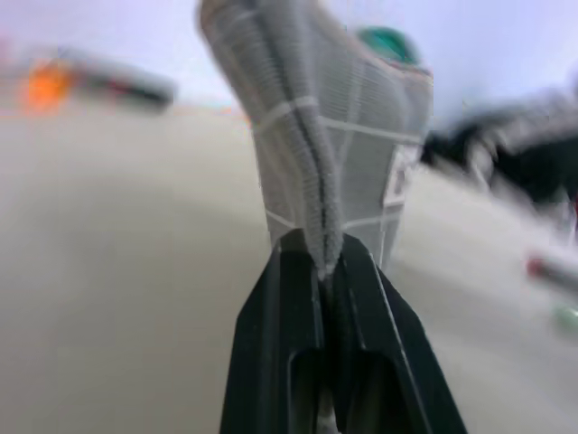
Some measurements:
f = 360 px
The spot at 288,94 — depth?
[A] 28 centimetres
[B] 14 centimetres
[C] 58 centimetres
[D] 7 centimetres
[D] 7 centimetres
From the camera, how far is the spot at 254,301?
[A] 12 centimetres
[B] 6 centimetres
[B] 6 centimetres
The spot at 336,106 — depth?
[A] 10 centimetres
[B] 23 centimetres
[A] 10 centimetres
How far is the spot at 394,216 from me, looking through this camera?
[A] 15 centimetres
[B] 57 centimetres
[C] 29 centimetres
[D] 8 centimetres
[A] 15 centimetres
